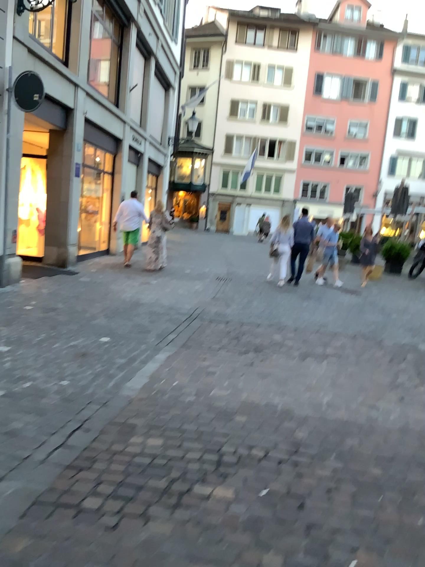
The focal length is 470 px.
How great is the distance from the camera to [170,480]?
2375 millimetres

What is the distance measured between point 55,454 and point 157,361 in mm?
1848

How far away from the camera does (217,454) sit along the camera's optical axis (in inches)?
106

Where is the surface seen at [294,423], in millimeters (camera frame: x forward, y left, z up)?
(3229, -569, -1002)

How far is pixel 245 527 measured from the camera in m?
2.04

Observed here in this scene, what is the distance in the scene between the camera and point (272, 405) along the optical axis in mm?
3523

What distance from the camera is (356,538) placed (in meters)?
2.04

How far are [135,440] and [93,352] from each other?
1768 millimetres

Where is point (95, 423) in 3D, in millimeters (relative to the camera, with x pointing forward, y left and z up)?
(2988, 741, -927)

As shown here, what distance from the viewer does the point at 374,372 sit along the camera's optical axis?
15.4 ft

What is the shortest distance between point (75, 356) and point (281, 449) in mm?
2182

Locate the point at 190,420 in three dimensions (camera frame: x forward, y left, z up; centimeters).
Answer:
(312, 14, -95)

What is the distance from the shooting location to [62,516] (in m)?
2.04

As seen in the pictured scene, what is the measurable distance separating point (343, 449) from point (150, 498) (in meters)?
1.30

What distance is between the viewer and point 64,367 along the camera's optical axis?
12.8ft

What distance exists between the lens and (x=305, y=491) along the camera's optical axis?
7.77 ft
